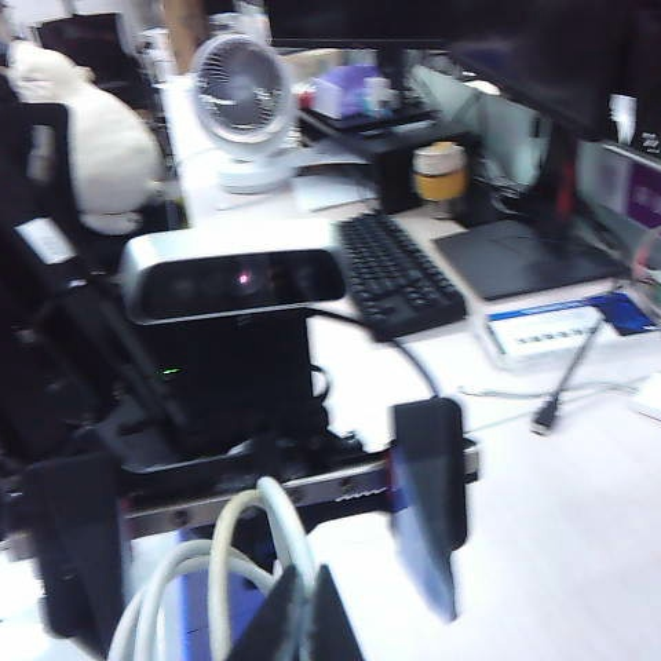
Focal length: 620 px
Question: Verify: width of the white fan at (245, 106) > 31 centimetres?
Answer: No.

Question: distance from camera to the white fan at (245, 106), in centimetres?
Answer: 132.1 centimetres.

